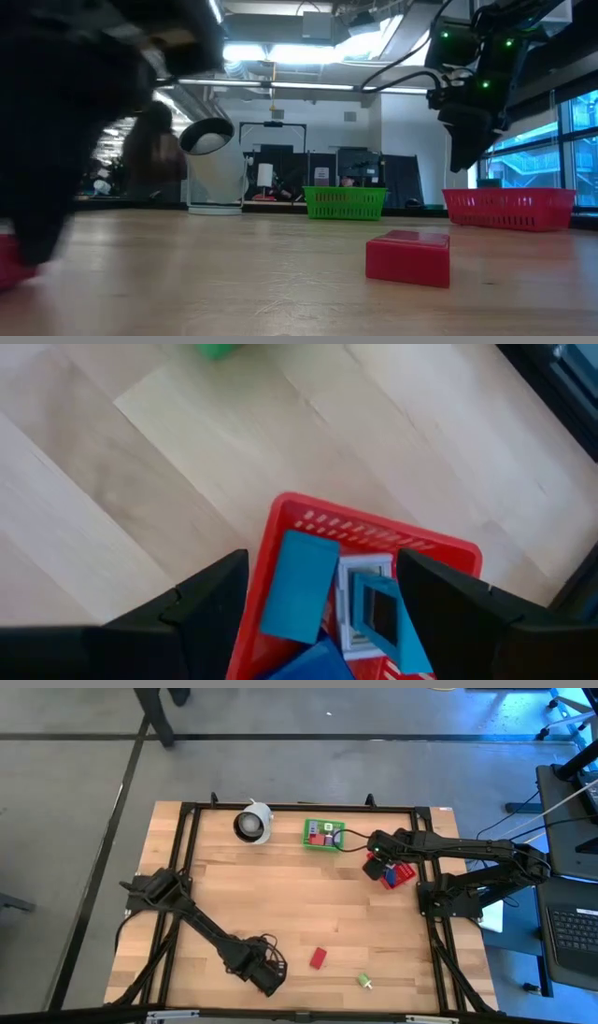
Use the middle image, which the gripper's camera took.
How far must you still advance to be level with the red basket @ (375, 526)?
4.6 cm

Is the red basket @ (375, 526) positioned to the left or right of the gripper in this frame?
right

